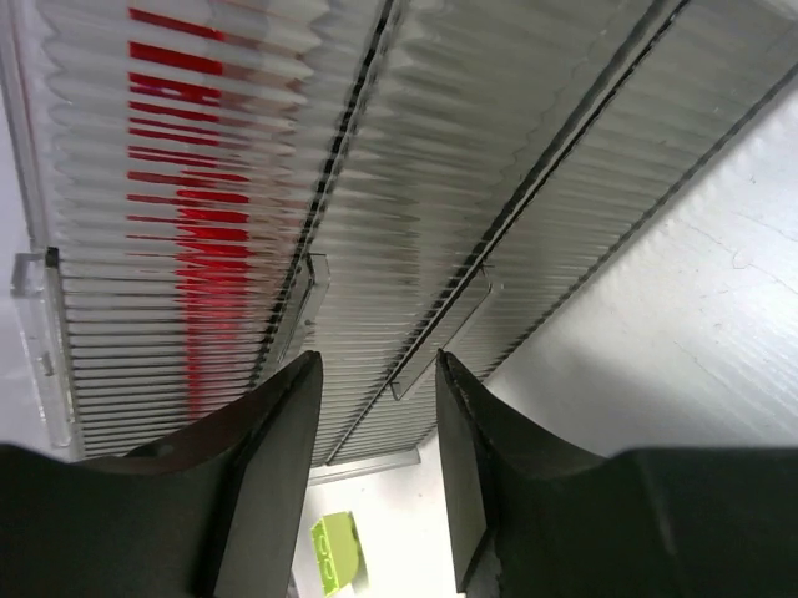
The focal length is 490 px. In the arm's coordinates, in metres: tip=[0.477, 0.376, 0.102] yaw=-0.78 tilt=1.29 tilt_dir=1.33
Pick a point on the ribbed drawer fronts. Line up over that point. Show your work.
Ribbed drawer fronts: pixel (524, 187)
Going straight down, the gripper lands at: (378, 360)
Error right in the image ≈ 0.045 m
Error up in the image ≈ 0.044 m
Image right, in the arm's axes = (cos(yaw), sin(yaw)) = (cos(-0.78), sin(-0.78)) = (0.711, -0.703)
Image up, in the arm's axes = (-sin(yaw), cos(yaw)) = (0.703, 0.711)
Move = error right × image right + error up × image up = 0.045 × (0.711, -0.703) + 0.044 × (0.703, 0.711) = (0.063, 0.000) m
Target = tip + move = (0.477, 0.376) + (0.063, 0.000) = (0.540, 0.376) m
Distance to move = √(0.063² + 0.000²) = 0.063 m
Lined up already (within 0.02 m)? 0.063 ≥ 0.02, so no
